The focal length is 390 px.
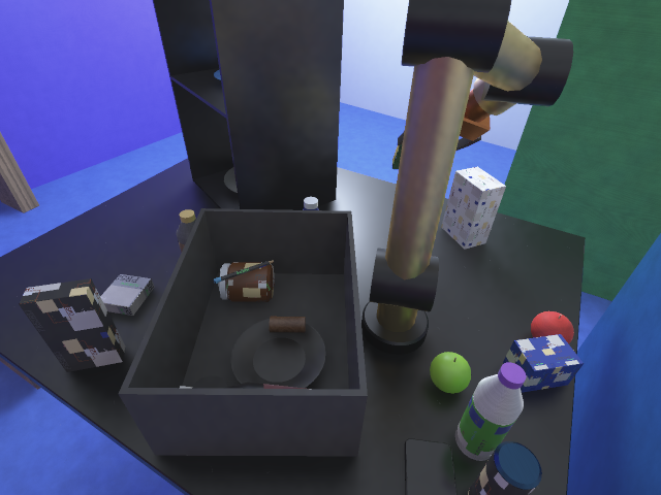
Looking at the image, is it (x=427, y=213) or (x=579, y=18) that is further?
(x=579, y=18)

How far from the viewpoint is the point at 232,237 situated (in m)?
0.814

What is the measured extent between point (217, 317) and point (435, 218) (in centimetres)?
46.7

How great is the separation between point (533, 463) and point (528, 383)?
22.1cm

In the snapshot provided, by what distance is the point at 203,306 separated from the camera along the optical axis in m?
0.777

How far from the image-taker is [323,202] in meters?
1.104

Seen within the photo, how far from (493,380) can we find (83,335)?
0.628m

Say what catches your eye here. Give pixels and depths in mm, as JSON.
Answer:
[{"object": "box", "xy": [544, 361], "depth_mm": 643}, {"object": "bottle", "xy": [491, 413], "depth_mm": 506}]

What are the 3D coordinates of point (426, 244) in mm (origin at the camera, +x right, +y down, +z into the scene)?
(147, -4, 602)

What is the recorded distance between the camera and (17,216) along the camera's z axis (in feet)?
7.488

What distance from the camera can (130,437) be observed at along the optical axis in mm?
595

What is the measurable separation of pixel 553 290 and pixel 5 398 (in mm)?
1818

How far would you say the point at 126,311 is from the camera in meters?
0.774

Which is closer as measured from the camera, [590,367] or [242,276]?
[242,276]

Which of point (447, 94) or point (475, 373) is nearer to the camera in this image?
point (447, 94)

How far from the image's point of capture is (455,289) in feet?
2.821

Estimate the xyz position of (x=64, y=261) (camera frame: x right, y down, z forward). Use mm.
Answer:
(-611, 32, 897)

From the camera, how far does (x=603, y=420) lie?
87.1 cm
